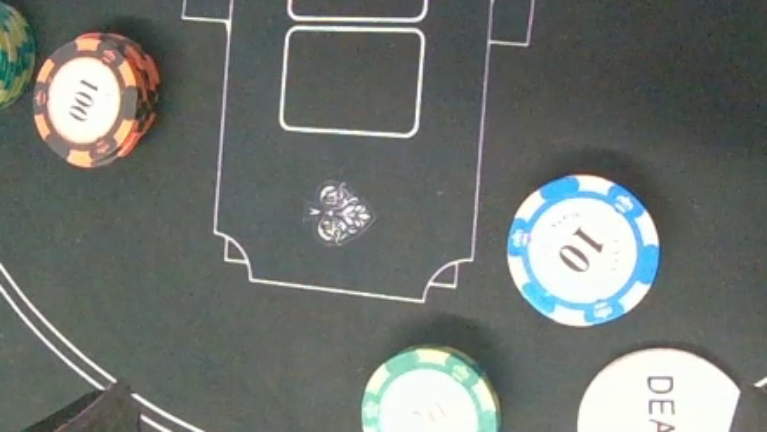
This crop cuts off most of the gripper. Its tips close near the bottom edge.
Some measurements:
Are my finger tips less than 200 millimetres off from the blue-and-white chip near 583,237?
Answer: yes
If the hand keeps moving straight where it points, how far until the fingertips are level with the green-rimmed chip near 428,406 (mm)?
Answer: Looks like 75 millimetres.
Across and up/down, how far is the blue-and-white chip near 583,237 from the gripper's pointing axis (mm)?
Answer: Move the gripper 41 millimetres right and 20 millimetres down.
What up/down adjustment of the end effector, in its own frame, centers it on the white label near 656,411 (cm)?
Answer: In the end effector's frame, the vertical correction needed to align with the white label near 656,411 is 6.7 centimetres down.
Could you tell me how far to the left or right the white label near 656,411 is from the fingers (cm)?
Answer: That's 6.3 centimetres right.
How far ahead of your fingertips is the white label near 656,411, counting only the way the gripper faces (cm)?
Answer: 7.2 centimetres.
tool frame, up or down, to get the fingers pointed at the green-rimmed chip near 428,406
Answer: In the gripper frame, the vertical direction toward the green-rimmed chip near 428,406 is down.
